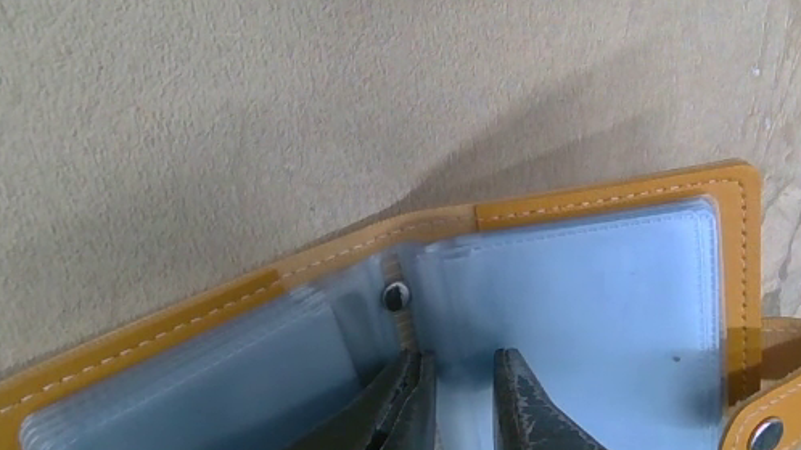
How far is the card holder seen at (610, 291) laterally from where the fingertips are?
Options: right 31 millimetres | left 31 millimetres
Answer: right 31 millimetres
How far in the gripper's pointing direction does the card holder seen at (610, 291) lie beyond the fingertips?
Answer: 9 millimetres
